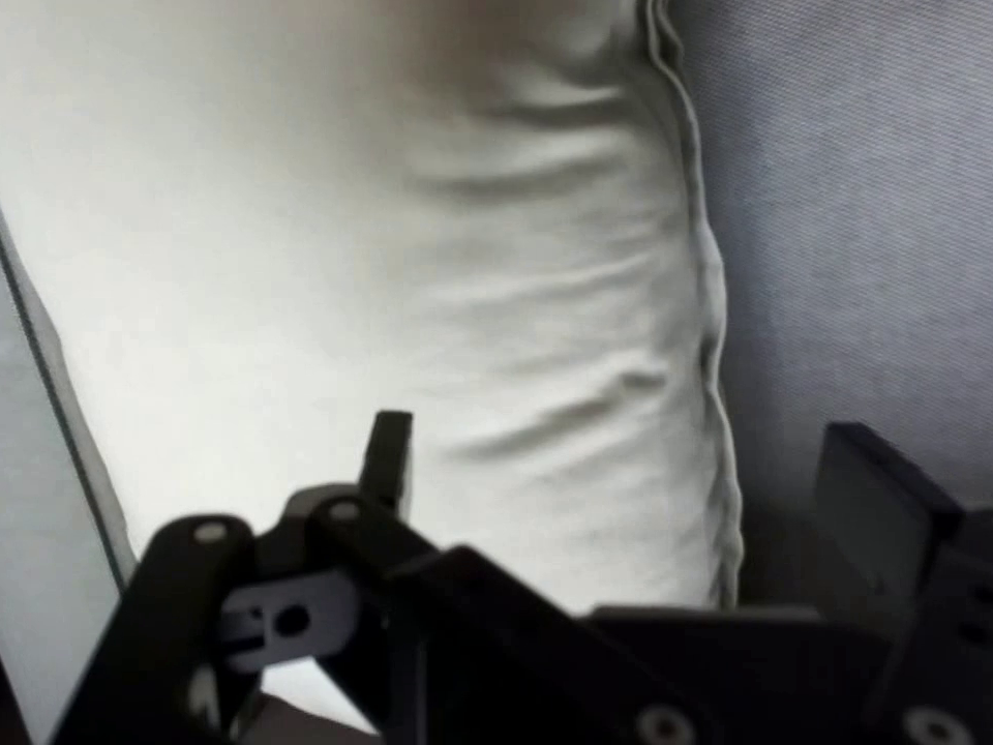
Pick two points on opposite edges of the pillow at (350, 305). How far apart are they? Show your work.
Physical size: about 22.4 cm
Opposite edges: (46, 305), (722, 305)
Size in pixels = 722 - 46 = 676 px
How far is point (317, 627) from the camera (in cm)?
11.7
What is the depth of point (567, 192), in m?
0.186
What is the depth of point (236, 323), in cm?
21.4
